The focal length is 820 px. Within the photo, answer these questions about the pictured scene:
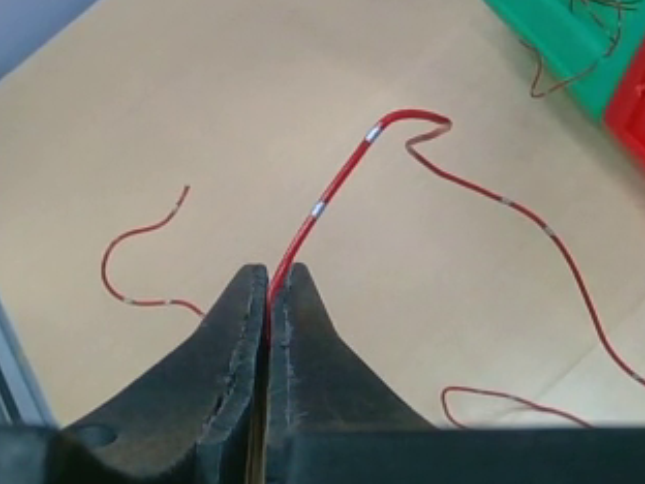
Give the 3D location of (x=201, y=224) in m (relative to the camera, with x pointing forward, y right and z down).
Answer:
(0.490, -0.073, -0.011)

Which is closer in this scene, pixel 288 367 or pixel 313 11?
pixel 288 367

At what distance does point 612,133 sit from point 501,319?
3.97 inches

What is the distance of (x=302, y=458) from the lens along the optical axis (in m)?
0.034

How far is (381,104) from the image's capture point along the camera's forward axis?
48.4 cm

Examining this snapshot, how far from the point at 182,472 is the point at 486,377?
13.28 inches

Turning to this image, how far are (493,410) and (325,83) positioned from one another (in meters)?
0.241

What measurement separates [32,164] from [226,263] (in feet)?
0.711

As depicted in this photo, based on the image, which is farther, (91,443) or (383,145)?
(383,145)

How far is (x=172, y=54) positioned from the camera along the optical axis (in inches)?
23.46

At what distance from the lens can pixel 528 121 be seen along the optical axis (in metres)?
0.435

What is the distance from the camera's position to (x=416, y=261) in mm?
416

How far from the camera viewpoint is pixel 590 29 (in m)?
0.391

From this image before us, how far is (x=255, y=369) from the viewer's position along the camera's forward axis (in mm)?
97

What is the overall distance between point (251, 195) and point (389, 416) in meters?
0.411

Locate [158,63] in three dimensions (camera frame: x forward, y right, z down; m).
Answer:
(0.599, -0.123, -0.134)

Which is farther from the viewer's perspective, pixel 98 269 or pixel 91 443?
pixel 98 269

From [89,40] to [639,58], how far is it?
455mm

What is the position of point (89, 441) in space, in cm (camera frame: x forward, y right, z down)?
(7.1, -2.0, 1.7)

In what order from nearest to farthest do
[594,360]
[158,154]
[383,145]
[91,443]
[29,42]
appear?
[91,443] → [594,360] → [383,145] → [158,154] → [29,42]

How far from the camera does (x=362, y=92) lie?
49.6 centimetres

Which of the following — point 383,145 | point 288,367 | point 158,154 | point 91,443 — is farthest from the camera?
point 158,154

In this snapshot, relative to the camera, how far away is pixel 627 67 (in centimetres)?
36.3
